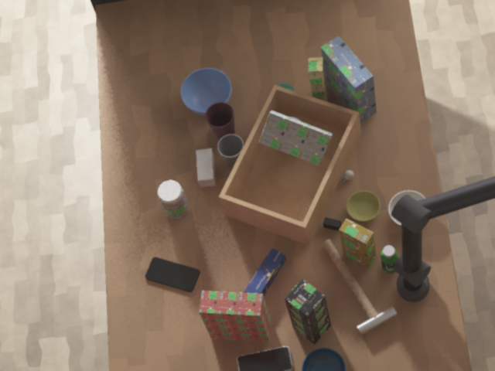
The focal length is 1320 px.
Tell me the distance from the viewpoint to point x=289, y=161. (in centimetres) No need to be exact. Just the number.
379
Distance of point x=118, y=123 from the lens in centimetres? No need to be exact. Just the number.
392
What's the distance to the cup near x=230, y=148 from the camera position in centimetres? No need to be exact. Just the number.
380
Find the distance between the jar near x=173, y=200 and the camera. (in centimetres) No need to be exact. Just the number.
365
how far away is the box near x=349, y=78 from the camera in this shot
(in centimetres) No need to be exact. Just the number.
365
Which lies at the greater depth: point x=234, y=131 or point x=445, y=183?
point x=445, y=183
